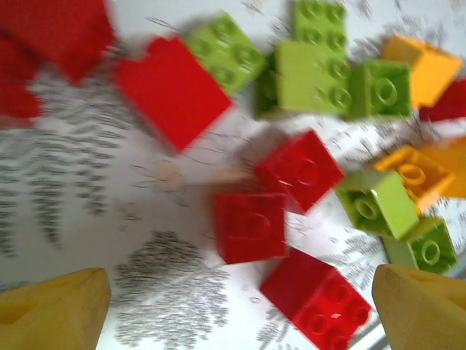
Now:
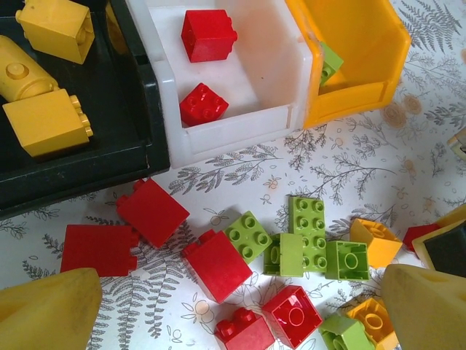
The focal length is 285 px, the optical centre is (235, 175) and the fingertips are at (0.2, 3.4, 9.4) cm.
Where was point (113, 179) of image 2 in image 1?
out of view
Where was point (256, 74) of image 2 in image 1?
out of view
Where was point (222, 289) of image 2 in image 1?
[184, 132]
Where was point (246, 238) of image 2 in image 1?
[221, 55]
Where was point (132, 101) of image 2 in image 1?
out of view
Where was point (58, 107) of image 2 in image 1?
out of view
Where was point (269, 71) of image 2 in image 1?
out of view
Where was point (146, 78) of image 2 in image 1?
out of view
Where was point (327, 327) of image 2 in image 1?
[348, 185]
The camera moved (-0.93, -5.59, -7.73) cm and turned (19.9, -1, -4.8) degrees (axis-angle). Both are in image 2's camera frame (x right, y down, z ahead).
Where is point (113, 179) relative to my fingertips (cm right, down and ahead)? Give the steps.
Same point in image 1: out of view, so can't triangulate
Depth by eye ≈ 19.0 cm
Right of the camera = (x − centre x) × depth ÷ focal length = (113 − 235) × 19.0 ÷ 285 = -8.1 cm
Down from the camera = (y − centre y) × depth ÷ focal length = (179 − 175) × 19.0 ÷ 285 = 0.3 cm
Offset = (right, down, depth) − fingertips = (-8.1, 0.3, 19.0) − (0.2, 3.4, 9.4) = (-8.3, -3.1, 9.6) cm
Between the fingers? no
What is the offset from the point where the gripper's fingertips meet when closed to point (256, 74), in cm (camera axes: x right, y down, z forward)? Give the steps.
Same point in image 1: out of view, so can't triangulate
Depth by eye ≈ 27.3 cm
Right of the camera = (x − centre x) × depth ÷ focal length = (256 − 235) × 27.3 ÷ 285 = 2.0 cm
Down from the camera = (y − centre y) × depth ÷ focal length = (74 − 175) × 27.3 ÷ 285 = -9.7 cm
Offset = (right, down, depth) − fingertips = (2.0, -9.7, 27.3) − (0.2, 3.4, 9.4) = (1.8, -13.1, 17.9) cm
Between the fingers? no
